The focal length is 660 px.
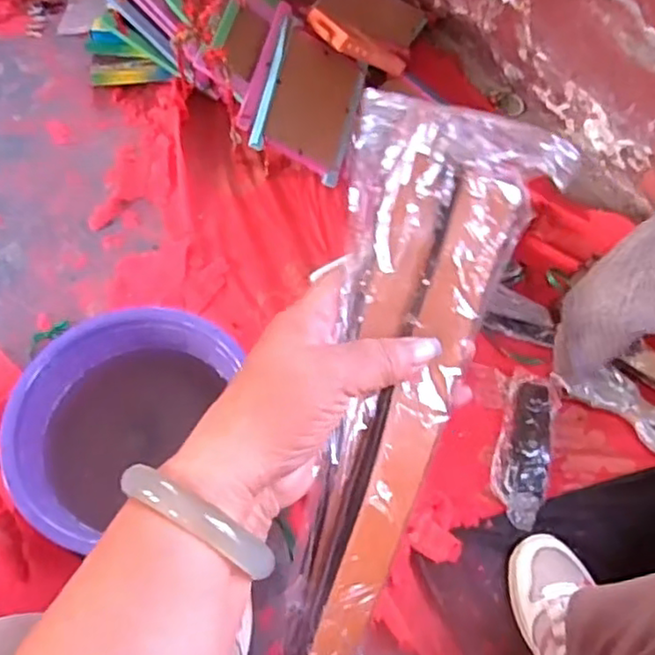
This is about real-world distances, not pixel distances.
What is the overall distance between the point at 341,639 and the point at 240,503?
3.37 inches

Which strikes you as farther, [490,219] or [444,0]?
[444,0]

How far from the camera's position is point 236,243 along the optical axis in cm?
100.9

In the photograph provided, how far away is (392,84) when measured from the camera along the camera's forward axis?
113.2cm

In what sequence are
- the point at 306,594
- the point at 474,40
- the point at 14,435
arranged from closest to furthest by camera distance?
the point at 306,594, the point at 14,435, the point at 474,40

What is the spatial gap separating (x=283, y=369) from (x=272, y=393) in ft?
0.037

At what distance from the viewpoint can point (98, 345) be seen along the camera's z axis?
2.710 feet

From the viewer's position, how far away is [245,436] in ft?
0.884

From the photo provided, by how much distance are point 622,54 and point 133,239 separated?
77.4 cm

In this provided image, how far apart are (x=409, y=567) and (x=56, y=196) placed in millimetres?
769

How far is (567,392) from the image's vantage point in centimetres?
89.5

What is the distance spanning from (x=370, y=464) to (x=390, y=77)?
962mm

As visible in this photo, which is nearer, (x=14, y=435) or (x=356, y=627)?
(x=356, y=627)

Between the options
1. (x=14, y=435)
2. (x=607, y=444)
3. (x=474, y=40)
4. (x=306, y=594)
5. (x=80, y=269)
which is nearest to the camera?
(x=306, y=594)

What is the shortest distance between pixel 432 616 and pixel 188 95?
889 mm

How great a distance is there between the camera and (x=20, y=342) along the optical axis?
0.920 metres

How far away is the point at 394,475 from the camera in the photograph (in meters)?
0.305

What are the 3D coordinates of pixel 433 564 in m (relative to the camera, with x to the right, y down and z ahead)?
(0.124, 0.278, 0.782)

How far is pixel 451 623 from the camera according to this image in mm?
755

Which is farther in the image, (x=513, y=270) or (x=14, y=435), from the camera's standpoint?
(x=513, y=270)

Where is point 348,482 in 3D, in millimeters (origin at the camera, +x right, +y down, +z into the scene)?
(9, 71, 304)

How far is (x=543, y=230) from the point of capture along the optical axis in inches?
40.11

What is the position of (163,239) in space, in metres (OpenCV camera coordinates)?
(-0.251, -0.134, 1.007)
